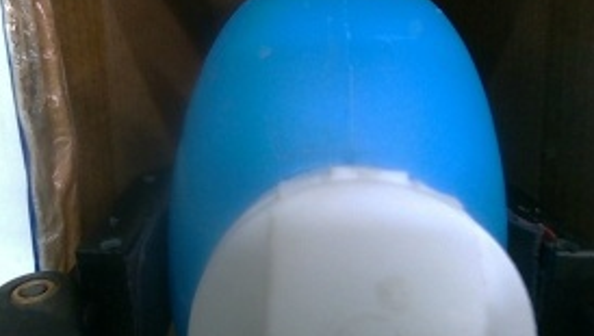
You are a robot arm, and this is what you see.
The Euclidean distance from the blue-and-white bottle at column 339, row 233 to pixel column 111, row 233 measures 3.6 centimetres.
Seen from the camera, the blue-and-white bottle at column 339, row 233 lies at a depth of 5.7 centimetres.
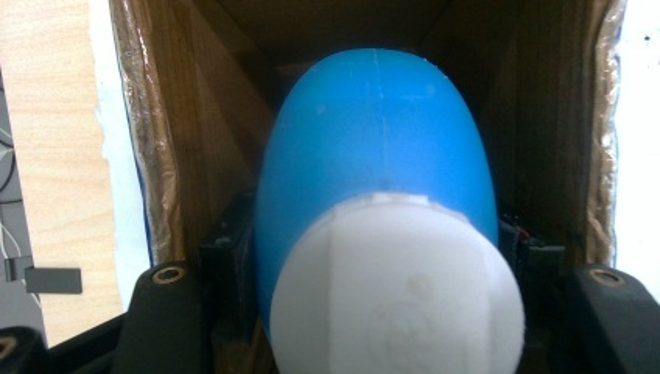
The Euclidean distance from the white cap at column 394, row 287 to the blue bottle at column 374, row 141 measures 2.8 centimetres.
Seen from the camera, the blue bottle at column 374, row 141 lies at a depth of 6.7 centimetres.
